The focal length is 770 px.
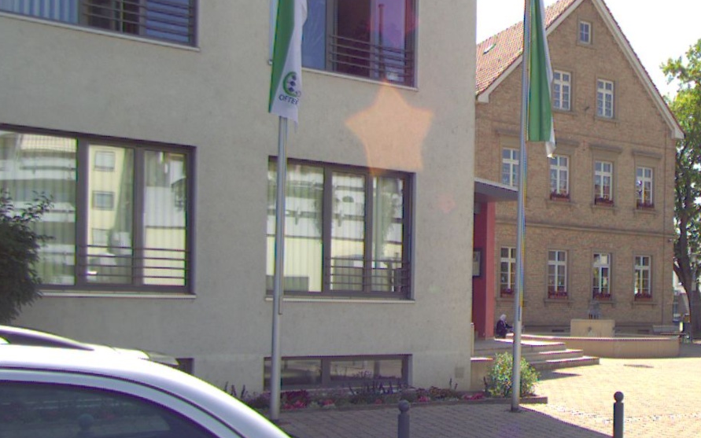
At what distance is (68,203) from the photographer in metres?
10.7

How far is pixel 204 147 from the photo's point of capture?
11240 millimetres

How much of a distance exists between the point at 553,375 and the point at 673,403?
3658 millimetres

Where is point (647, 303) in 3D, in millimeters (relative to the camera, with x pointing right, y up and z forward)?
(14239, -3753, 35300)

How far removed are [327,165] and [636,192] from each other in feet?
88.8

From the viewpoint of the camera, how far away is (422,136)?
12.6 m

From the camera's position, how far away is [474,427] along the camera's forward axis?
8558 mm

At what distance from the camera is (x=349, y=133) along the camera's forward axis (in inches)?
475

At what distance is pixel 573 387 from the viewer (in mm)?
12589

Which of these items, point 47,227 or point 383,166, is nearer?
point 47,227

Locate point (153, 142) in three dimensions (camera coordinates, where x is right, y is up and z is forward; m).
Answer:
(-2.59, 0.96, 11.25)

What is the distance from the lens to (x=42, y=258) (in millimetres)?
10731

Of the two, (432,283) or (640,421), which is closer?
(640,421)

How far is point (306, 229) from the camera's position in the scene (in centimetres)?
1223

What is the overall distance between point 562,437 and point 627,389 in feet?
16.0

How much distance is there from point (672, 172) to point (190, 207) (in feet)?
120

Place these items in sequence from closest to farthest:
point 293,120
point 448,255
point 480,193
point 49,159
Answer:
point 49,159, point 293,120, point 448,255, point 480,193

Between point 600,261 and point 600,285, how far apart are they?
1.47 m

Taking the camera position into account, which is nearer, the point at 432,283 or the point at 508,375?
the point at 508,375

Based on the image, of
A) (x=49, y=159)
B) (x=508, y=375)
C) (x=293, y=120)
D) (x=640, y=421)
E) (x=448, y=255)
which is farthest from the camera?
(x=448, y=255)

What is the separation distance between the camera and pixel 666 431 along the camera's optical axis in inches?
335

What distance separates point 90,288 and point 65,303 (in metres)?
0.34

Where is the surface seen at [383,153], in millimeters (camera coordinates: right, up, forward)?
(550, 968, 12277)
